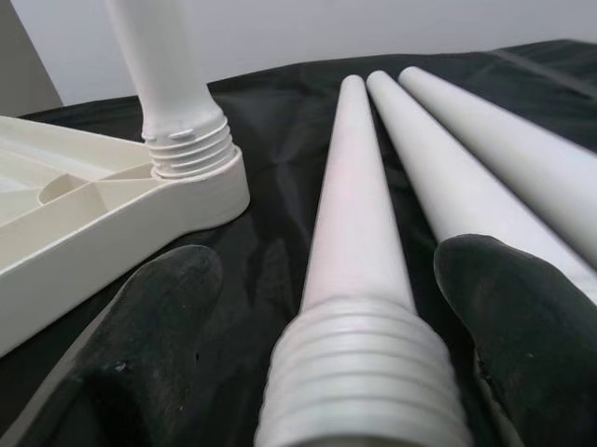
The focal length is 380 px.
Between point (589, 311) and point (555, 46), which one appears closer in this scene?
point (589, 311)

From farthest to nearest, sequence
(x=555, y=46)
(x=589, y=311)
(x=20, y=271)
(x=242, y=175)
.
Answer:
(x=555, y=46) → (x=242, y=175) → (x=20, y=271) → (x=589, y=311)

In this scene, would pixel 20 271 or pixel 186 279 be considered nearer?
pixel 186 279

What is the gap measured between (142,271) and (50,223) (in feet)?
0.561

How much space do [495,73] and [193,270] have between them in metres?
0.418

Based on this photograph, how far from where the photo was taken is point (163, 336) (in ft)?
0.216

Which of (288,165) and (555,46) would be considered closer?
(288,165)

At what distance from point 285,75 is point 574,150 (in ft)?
1.177

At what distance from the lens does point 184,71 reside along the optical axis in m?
0.181

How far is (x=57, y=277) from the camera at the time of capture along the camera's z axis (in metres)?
0.162

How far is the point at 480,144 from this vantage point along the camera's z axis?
0.692ft

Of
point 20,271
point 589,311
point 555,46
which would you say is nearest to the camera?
point 589,311

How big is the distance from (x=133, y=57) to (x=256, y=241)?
4.16 inches

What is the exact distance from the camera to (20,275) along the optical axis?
0.491 ft

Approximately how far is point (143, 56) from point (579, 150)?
7.72 inches

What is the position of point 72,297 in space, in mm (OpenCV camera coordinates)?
(-103, 37, 172)

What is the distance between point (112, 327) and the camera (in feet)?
0.204

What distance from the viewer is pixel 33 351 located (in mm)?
157

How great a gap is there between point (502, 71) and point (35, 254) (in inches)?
17.14

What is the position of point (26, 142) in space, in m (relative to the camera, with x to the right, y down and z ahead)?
(-0.252, -0.070, 0.351)

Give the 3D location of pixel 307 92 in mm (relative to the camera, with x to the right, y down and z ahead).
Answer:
(10, -140, 425)

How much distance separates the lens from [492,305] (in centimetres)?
7.6

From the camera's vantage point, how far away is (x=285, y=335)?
0.101 m
